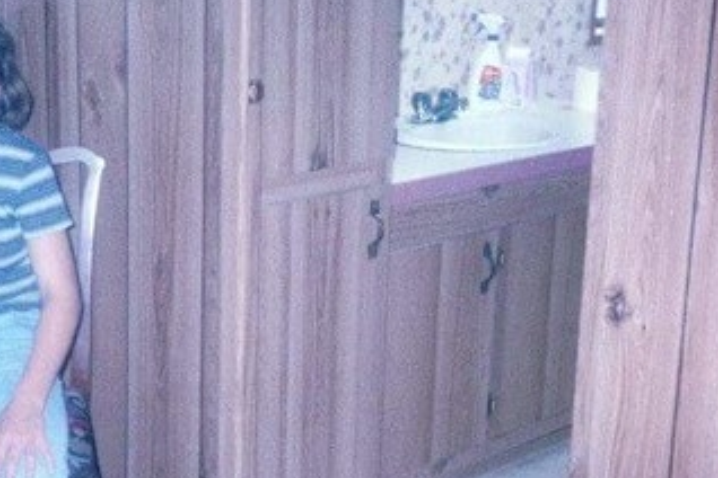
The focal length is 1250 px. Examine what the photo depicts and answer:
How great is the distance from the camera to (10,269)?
2.29 meters

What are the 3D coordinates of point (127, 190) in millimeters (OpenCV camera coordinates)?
(-471, -99, 2531)

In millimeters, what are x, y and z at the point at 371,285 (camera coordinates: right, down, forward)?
(27, 103, 2795)

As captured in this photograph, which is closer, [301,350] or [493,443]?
[301,350]

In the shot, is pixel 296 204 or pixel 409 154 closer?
pixel 296 204

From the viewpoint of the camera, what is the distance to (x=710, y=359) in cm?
170

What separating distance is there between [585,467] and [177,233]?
3.24 ft

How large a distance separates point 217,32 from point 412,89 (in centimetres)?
144

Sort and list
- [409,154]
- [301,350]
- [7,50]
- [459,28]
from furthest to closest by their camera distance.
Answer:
[459,28]
[409,154]
[301,350]
[7,50]

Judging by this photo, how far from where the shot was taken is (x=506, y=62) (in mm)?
3862

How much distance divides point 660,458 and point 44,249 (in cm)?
113

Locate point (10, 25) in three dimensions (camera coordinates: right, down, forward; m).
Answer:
(-0.76, -0.47, 2.69)

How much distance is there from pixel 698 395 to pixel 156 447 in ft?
4.15

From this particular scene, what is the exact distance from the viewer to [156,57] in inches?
94.8

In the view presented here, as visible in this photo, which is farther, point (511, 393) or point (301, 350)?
point (511, 393)

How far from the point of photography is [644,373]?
1746 mm

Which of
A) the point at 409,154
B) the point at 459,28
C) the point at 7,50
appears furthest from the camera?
the point at 459,28

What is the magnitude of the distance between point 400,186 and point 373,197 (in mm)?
114

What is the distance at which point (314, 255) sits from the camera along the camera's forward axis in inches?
104

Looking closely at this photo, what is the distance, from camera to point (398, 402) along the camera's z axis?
10.1 ft

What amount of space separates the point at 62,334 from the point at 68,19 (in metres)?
0.71

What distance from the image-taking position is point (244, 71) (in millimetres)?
2296

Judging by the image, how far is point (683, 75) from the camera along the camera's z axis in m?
1.65
